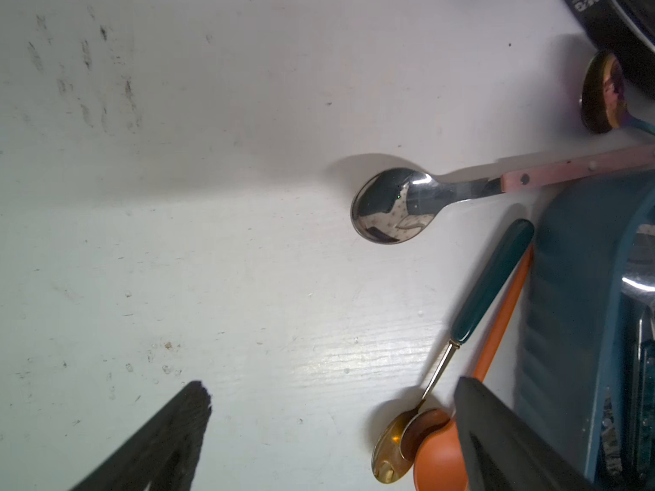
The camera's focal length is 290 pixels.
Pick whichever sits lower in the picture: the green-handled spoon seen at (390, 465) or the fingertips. the green-handled spoon seen at (390, 465)
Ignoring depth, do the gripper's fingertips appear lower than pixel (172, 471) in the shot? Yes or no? no
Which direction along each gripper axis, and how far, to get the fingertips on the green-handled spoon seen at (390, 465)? 1.4in to the right / 5.3in down / 1.8in forward
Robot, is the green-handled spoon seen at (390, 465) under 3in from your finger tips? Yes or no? no
